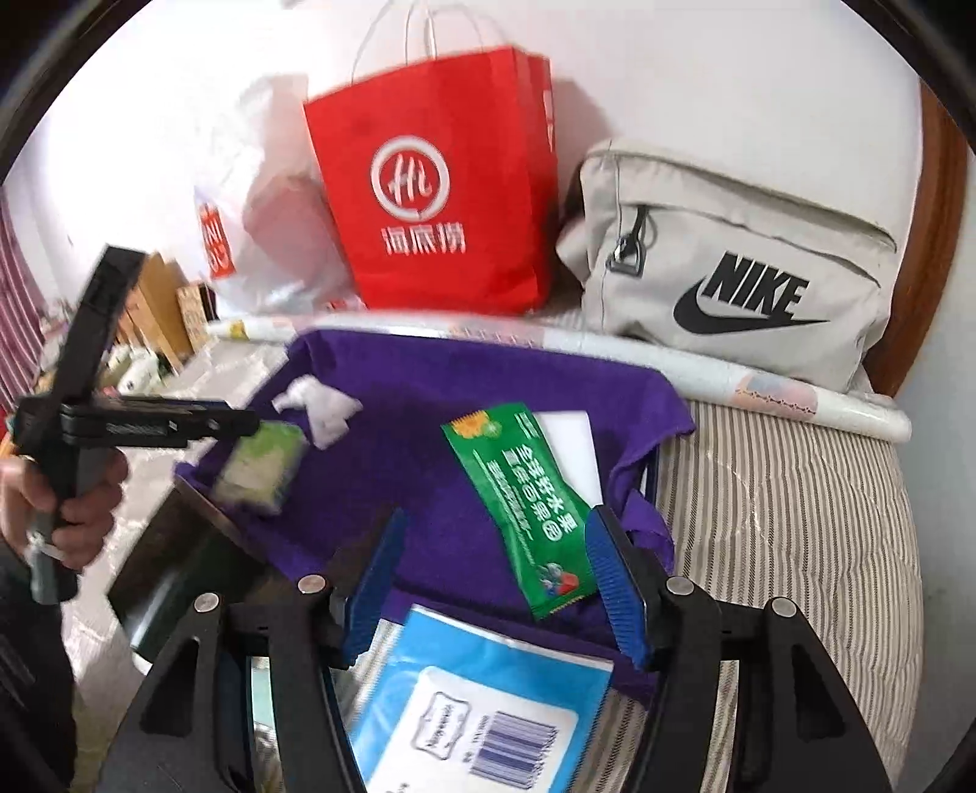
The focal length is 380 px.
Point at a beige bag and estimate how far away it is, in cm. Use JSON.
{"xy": [732, 261], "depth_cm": 23.5}
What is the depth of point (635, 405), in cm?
24.7
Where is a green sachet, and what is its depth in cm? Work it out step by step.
Pixel: (519, 505)
Edge pixels: (495, 521), (569, 485)
Apparent span = sqrt((569 - 495)^2 + (521 - 485)^2) = 82 px
Actual span ≈ 4.5 cm
Depth = focal length * actual span / apparent span = 380 * 4.5 / 82 = 20.9 cm
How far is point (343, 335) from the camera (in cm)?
34.0
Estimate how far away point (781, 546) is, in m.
0.191
